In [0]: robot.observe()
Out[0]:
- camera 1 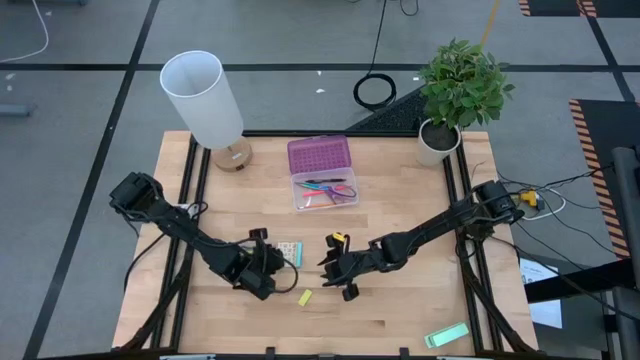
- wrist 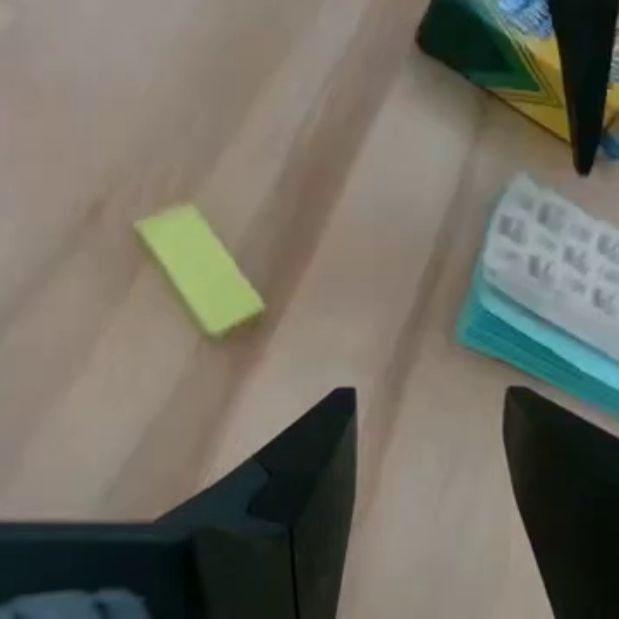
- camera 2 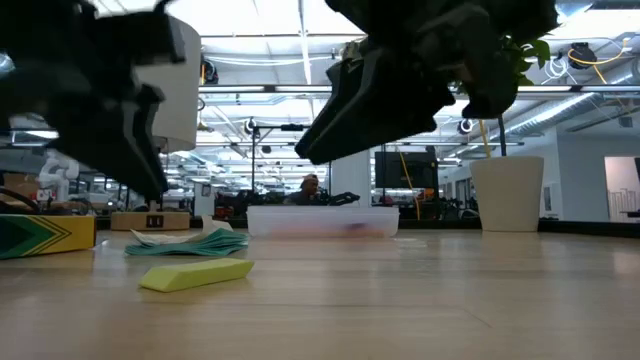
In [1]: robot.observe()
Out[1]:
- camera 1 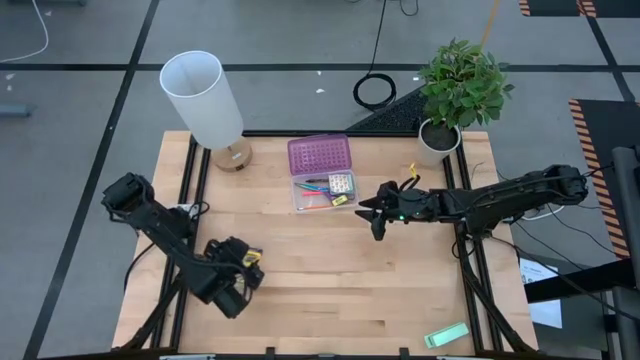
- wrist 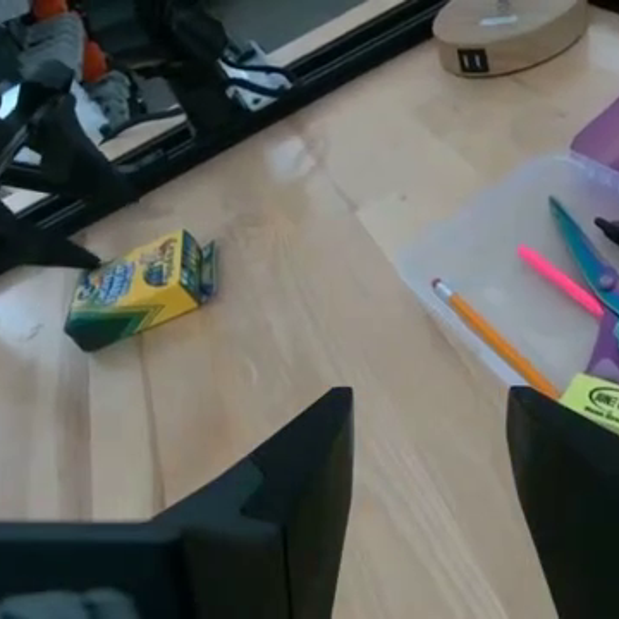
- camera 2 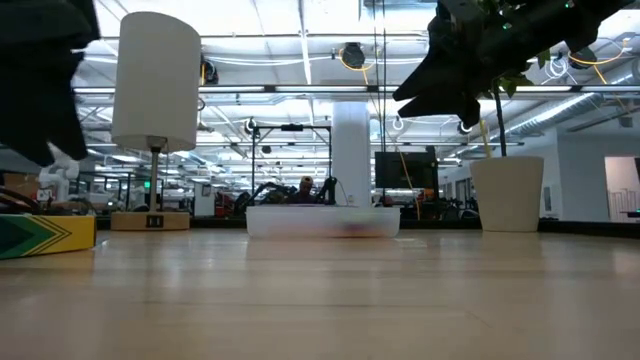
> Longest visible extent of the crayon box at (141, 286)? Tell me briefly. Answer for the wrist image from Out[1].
Roughly 12.0 centimetres at its longest.
